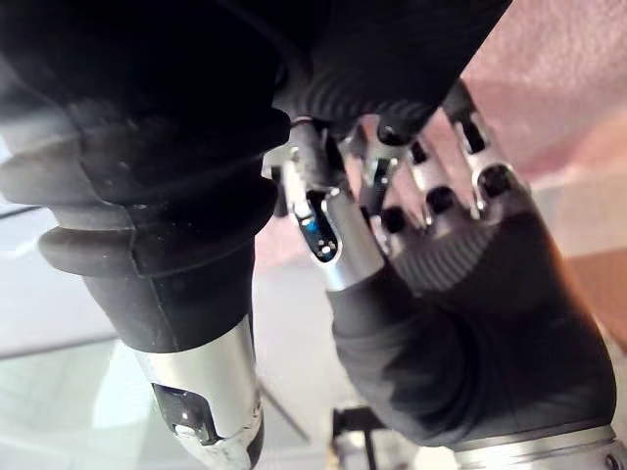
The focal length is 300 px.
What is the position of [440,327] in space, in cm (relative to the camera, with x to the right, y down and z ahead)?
(5.5, 3.3, 11.9)

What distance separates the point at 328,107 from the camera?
7.5cm

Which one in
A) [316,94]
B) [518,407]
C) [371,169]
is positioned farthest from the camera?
[371,169]

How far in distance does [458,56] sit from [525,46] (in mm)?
142

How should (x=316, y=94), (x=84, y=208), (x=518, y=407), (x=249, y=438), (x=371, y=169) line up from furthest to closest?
(x=371, y=169), (x=518, y=407), (x=249, y=438), (x=316, y=94), (x=84, y=208)

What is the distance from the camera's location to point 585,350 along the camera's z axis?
0.378 feet

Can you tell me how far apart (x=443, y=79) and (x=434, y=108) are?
1.2 cm

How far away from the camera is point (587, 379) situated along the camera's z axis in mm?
111

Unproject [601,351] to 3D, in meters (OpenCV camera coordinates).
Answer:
(0.119, 0.042, 0.115)

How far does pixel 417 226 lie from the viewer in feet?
0.560

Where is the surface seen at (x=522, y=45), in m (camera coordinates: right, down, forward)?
(0.118, -0.108, 0.157)

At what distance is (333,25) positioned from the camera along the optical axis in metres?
0.052

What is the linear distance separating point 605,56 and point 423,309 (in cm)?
17.8

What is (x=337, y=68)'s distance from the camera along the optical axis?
0.201ft

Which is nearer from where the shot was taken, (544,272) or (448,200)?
(544,272)

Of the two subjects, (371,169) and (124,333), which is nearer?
(124,333)

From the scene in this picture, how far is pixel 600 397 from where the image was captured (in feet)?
0.359

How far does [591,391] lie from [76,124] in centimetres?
17.3

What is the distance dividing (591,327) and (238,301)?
14.4cm

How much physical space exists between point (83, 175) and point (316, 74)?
0.047 m

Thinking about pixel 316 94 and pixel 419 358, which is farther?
pixel 419 358

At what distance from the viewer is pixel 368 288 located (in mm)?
119

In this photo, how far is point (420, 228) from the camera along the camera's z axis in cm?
17.0
